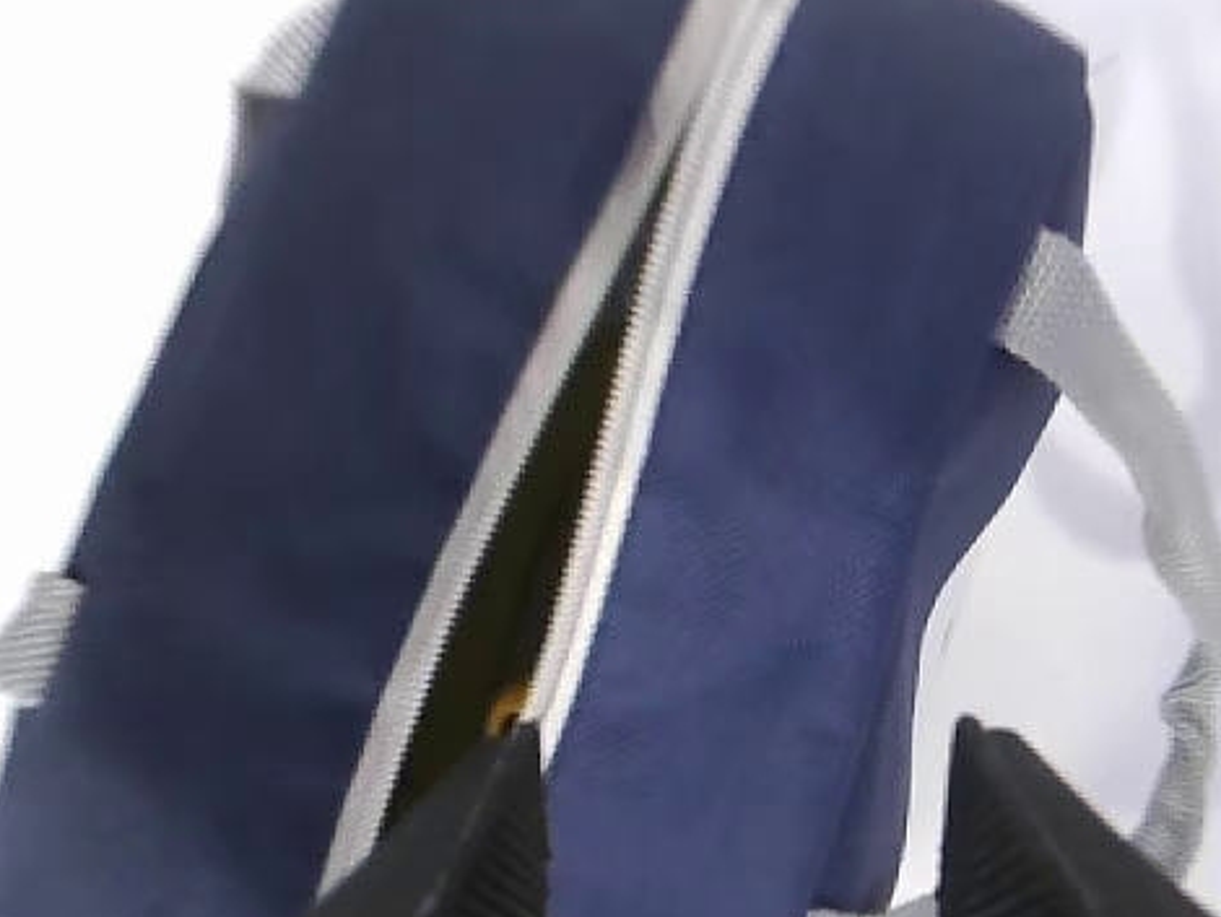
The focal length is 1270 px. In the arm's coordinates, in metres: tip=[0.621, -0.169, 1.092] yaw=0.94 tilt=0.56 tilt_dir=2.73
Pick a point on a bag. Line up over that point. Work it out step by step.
Bag: at (801, 245)
Going straight down, the gripper lands at: (786, 780)
Offset right in the picture ≈ 0.004 m
Offset up in the picture ≈ 0.071 m
Picture right, in the arm's axes = (cos(yaw), sin(yaw)) = (cos(0.94), sin(0.94)) = (0.590, 0.808)
Picture up, in the arm's axes = (-sin(yaw), cos(yaw)) = (-0.808, 0.590)
Move = offset right × picture right + offset up × picture up = 0.004 × (0.590, 0.808) + 0.071 × (-0.808, 0.590) = (-0.055, 0.045) m
Target = tip + move = (0.621, -0.169) + (-0.055, 0.045) = (0.566, -0.124) m
Distance to move = √((-0.055)² + 0.045²) = 0.071 m
Lined up before moving (within 0.02 m)? 0.071 ≥ 0.02, so no
